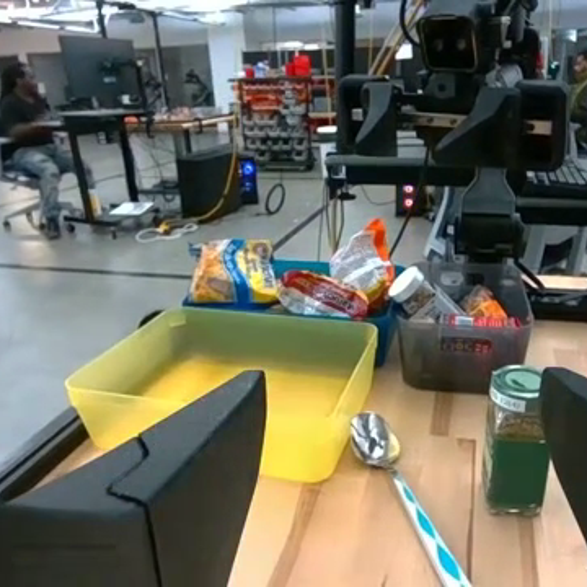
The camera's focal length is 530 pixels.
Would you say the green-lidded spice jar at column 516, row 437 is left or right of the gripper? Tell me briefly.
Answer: Pretty sure it's right.
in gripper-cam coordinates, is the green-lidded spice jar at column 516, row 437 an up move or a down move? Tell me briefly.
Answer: Down.
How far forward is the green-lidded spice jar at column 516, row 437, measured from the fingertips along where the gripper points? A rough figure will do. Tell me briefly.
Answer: Approximately 216 millimetres.
